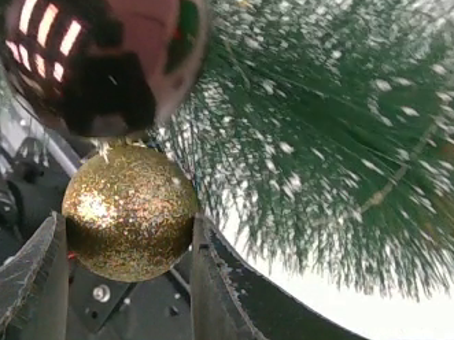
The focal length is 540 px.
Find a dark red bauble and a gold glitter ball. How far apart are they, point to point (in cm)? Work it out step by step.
Dark red bauble: pixel (103, 22), depth ≈ 8.5 cm
Gold glitter ball: pixel (130, 206), depth ≈ 13.7 cm
Offset in the image plane ≈ 3.4 cm
Depth offset = 13.7 − 8.5 = 5.2 cm
Total distance = √(offset in the image plane² + depth offset²) = √(3.4² + 5.2²) = 6.2 cm
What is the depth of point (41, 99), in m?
0.092
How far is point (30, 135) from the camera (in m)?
0.523
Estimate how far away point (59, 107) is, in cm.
9.1
